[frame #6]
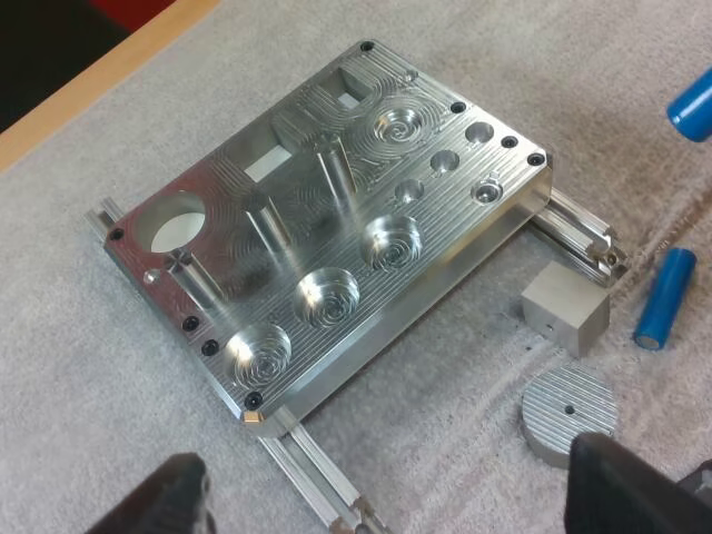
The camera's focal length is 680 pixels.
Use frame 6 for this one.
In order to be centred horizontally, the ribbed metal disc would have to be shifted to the left.
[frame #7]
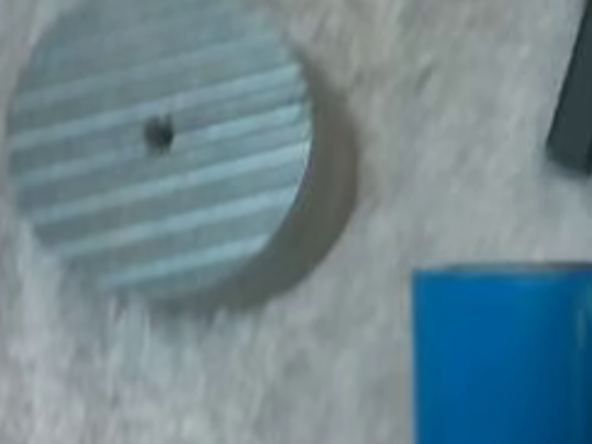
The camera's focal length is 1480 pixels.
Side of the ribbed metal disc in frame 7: left.
